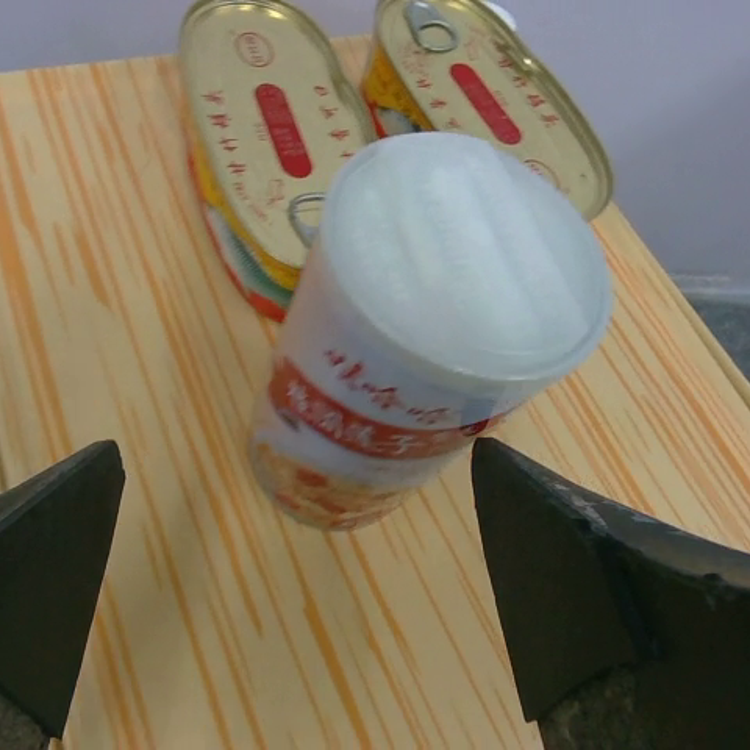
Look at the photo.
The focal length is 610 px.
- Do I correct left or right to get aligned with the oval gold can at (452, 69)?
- Right
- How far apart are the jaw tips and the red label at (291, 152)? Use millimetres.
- Approximately 140 millimetres
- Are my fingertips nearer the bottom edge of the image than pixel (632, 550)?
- No
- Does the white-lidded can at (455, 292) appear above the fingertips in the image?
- Yes
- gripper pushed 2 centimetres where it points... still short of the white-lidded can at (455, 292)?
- No
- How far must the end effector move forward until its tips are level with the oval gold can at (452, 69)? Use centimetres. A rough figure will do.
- Approximately 20 centimetres
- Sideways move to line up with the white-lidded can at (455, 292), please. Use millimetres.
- Right 32 millimetres
